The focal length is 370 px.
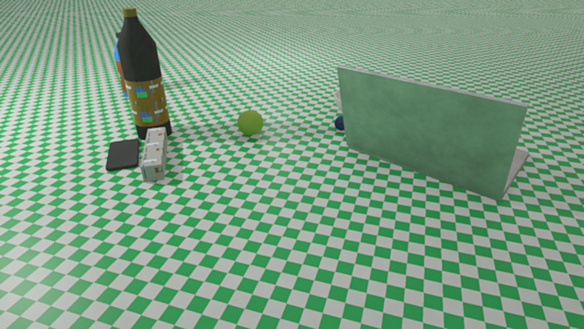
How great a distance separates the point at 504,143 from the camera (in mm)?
632

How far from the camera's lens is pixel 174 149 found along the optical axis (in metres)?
0.92

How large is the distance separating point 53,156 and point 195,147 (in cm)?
33.1

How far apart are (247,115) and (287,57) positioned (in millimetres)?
813

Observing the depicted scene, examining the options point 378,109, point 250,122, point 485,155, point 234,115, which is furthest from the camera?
point 234,115

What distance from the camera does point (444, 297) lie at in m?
0.53

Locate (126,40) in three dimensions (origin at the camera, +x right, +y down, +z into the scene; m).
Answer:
(-0.373, -0.280, 0.838)

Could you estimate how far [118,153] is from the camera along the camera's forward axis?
0.88 m

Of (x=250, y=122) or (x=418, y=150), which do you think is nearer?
(x=418, y=150)

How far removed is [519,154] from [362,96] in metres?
0.41

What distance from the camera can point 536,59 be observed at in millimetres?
1630

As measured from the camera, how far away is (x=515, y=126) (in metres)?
0.60

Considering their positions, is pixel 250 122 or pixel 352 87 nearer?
pixel 352 87

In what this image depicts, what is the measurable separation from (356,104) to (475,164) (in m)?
0.27

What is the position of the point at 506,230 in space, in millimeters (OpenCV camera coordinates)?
(374, 115, 647)

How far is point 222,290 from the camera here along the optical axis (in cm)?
53.7

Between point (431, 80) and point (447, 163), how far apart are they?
73.3 cm

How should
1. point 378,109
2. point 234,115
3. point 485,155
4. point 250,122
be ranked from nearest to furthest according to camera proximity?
point 485,155, point 378,109, point 250,122, point 234,115

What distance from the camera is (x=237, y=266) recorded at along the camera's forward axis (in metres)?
0.58

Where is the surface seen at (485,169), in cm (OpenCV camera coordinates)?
(36.1, 0.9, 69.2)

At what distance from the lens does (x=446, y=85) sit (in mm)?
1329

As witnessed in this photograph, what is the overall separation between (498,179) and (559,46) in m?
1.61

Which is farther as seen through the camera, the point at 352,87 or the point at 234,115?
the point at 234,115
